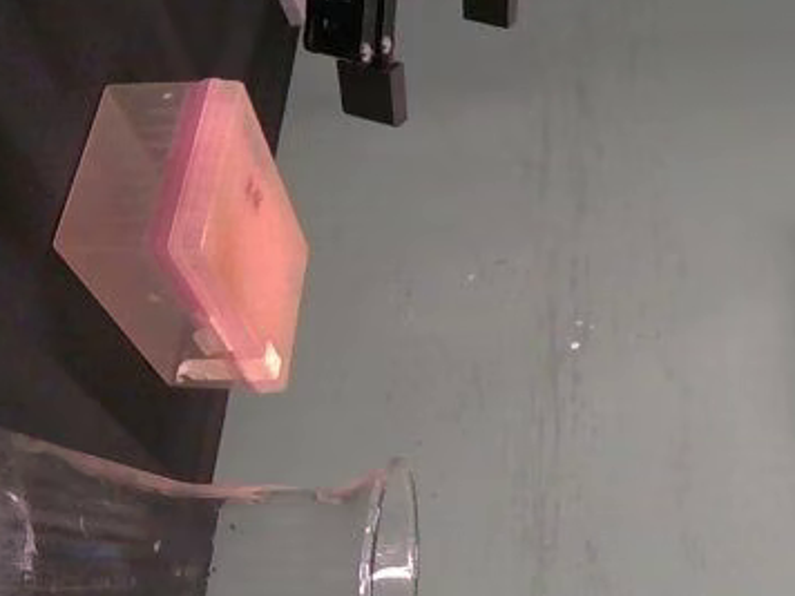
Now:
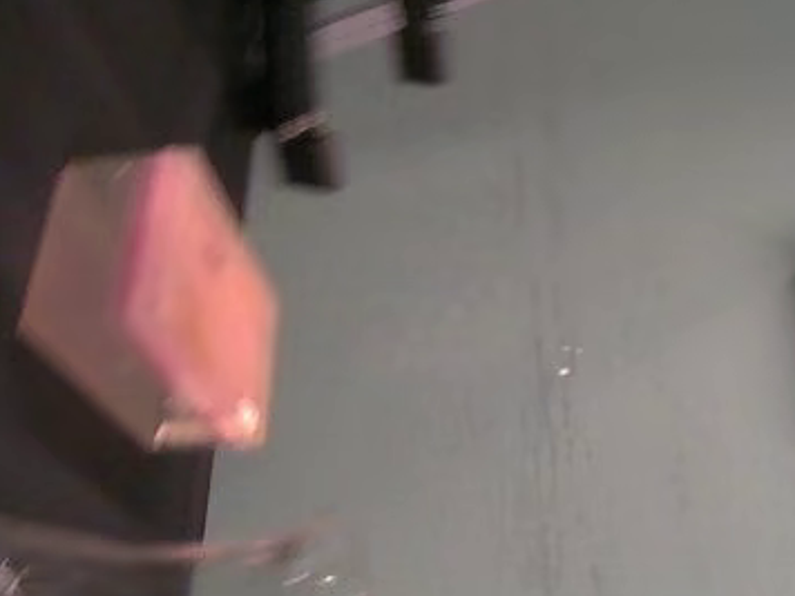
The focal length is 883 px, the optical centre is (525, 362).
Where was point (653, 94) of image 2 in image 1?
[687, 74]
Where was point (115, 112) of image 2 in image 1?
[159, 36]
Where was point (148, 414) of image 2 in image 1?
[174, 347]
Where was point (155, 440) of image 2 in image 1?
[178, 375]
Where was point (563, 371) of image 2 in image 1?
[575, 345]
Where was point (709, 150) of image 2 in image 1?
[739, 135]
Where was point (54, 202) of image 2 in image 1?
[95, 121]
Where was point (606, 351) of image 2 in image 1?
[619, 329]
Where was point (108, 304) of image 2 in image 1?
[145, 230]
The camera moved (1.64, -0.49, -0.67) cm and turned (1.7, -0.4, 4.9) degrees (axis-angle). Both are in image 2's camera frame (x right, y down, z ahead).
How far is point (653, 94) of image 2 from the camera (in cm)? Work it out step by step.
In image 1: (687, 74)
Lens distortion: small
Corrected for the turn = (687, 74) rotated by (-1.7, 0.4, -4.9) degrees = (668, 89)
Parallax in x = 668 - 653 = 15 px
Pixels from centre = 668 - 525 = 143 px
Depth = (focal length * move right - pixels from centre * move ahead) / parallax = (883 * 1.64 - 143 * (-0.67)) / 15 = (1448.12 - (-95.81)) / 15 = 1543.93 / 15 = 102.9 cm
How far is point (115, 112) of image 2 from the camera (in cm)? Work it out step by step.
In image 1: (159, 36)
Lens distortion: small
Corrected for the turn = (159, 36) rotated by (-1.7, 0.4, -4.9) degrees = (145, 98)
Parallax in x = 145 - 115 = 30 px
Pixels from centre = 145 - 525 = -380 px
Depth = (focal length * move right - pixels from centre * move ahead) / parallax = (883 * 1.64 - (-380) * (-0.67)) / 30 = (1448.12 - 254.6) / 30 = 1193.52 / 30 = 39.8 cm
